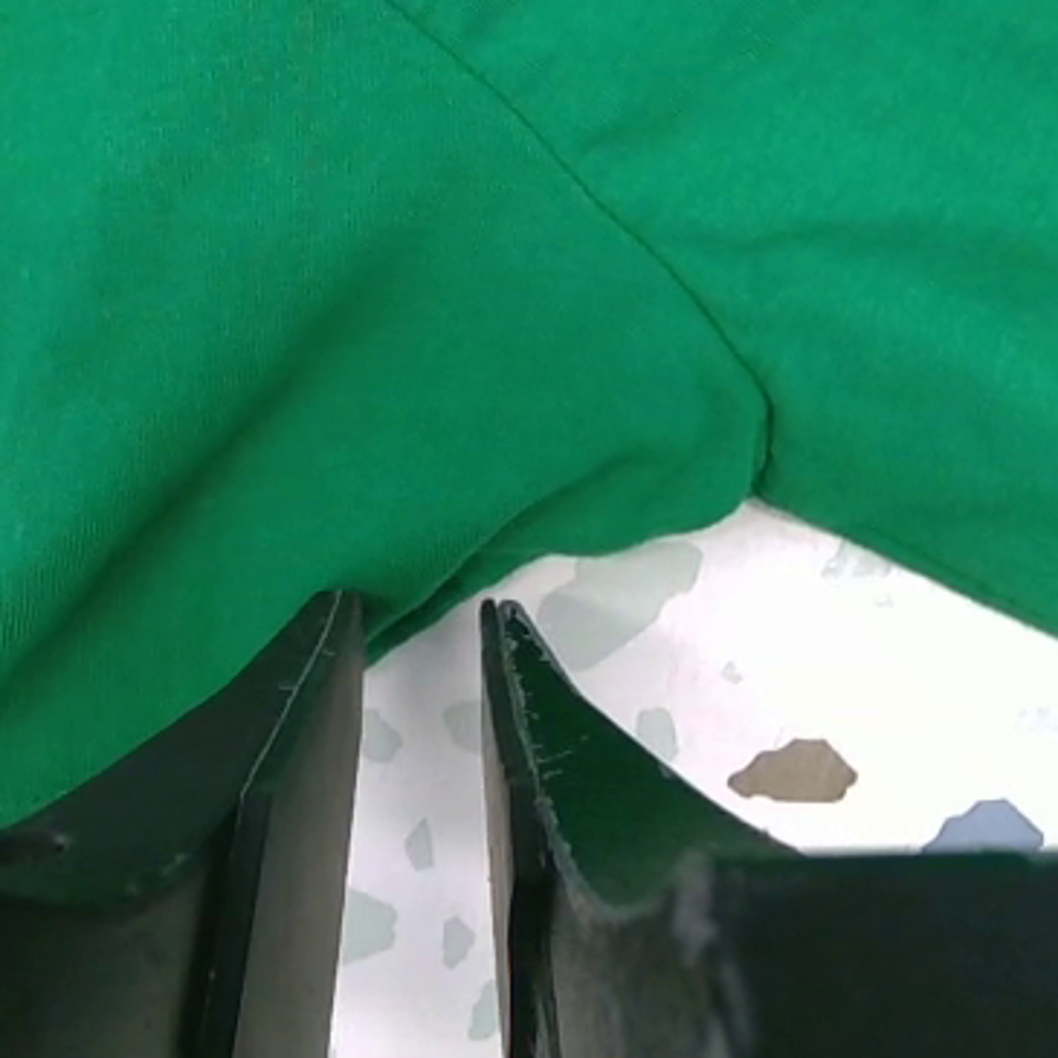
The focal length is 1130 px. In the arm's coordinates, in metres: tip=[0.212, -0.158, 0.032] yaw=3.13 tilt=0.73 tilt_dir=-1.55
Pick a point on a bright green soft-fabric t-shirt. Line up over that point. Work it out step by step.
Bright green soft-fabric t-shirt: at (271, 169)
Where the gripper would land: (422, 603)
Error right in the image ≈ -0.019 m
Error up in the image ≈ 0.059 m
Image right, in the arm's axes = (cos(yaw), sin(yaw)) = (cos(3.13), sin(3.13)) = (-1.000, 0.012)
Image up, in the arm's axes = (-sin(yaw), cos(yaw)) = (-0.012, -1.000)
Move = error right · image right + error up · image up = -0.019 · (-1.000, 0.012) + 0.059 · (-0.012, -1.000) = (0.018, -0.059) m
Goal = tip + move = (0.212, -0.158) + (0.018, -0.059) = (0.230, -0.217) m
Distance to move = √(0.018² + (-0.059)²) = 0.062 m
Lined up already (within 0.02 m)? 0.062 ≥ 0.02, so no
